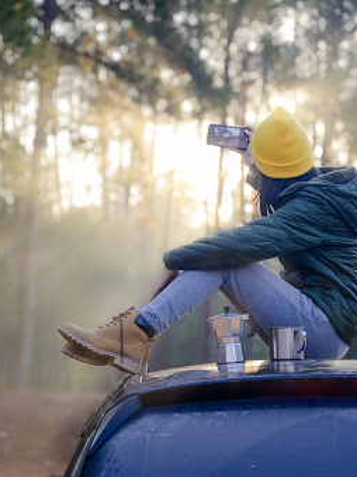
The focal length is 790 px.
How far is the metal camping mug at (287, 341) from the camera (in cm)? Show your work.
Edge pixels: (269, 343), (306, 343)
Physical size ≈ 13.3 cm
Size in the image = 306 - 269 = 37 px
Distance from the camera = focal length × physical size / size in the image = 790 × 13.3 / 37 = 284.0 cm
